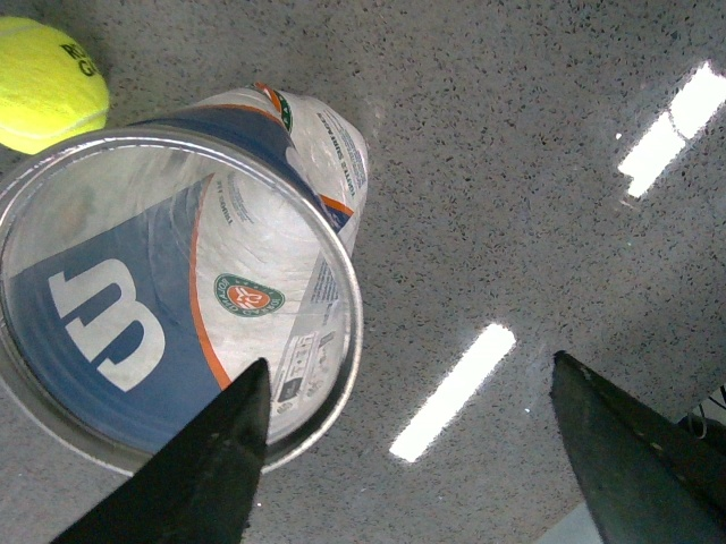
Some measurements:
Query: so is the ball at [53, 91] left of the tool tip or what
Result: yep
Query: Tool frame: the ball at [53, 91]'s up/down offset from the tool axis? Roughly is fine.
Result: up 4 cm
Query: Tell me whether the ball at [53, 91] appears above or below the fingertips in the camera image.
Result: above
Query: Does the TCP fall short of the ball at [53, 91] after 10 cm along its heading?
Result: yep
